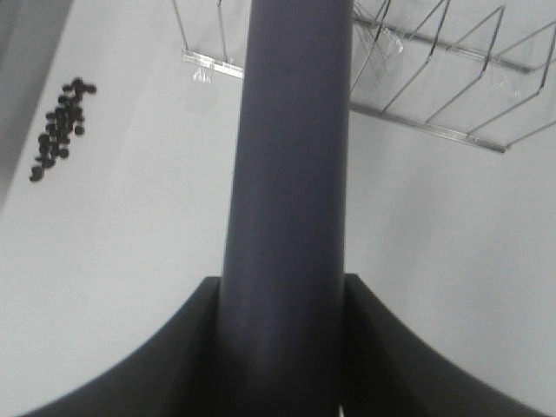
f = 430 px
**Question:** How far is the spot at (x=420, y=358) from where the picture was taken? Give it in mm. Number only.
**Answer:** 78

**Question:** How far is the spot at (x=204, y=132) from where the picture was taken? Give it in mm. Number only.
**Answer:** 385

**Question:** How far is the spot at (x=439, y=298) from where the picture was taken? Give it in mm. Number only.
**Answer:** 376

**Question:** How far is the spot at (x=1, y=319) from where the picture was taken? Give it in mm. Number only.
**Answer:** 364

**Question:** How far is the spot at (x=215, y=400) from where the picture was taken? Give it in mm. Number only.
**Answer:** 90

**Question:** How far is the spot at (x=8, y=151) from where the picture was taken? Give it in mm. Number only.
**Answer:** 378

